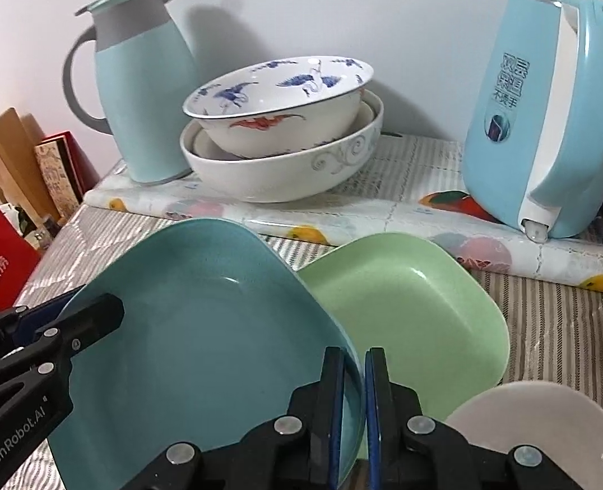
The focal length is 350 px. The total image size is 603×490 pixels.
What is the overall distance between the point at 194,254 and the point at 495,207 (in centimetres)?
24.2

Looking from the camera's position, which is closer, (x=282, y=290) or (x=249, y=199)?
(x=282, y=290)

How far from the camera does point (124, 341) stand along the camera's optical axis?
156mm

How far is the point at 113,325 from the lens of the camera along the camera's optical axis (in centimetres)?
15.4

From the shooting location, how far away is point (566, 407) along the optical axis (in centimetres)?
12.3

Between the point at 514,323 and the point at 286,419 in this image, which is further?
the point at 514,323

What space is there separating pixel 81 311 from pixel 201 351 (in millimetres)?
63

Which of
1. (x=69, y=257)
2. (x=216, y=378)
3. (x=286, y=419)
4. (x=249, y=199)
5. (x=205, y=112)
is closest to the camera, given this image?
(x=286, y=419)

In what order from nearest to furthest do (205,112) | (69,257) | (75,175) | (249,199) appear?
1. (249,199)
2. (205,112)
3. (69,257)
4. (75,175)

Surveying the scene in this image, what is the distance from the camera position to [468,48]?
0.968 ft

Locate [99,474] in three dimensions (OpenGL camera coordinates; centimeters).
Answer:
(-9.8, -10.0, -11.2)

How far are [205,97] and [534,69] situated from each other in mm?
304

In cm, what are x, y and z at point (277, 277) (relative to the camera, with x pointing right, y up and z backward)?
(-1.0, -1.3, -14.3)

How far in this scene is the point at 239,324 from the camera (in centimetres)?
15.0

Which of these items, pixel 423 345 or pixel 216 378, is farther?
pixel 423 345

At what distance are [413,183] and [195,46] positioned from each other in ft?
1.12

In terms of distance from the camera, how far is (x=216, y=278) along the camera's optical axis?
0.531ft

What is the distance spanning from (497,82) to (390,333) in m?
0.21

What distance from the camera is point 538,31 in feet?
0.53

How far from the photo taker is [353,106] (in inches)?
10.81

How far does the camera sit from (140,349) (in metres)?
0.15

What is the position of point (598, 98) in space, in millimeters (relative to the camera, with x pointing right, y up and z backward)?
(152, 84, -119)

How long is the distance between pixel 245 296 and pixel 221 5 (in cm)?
38.7
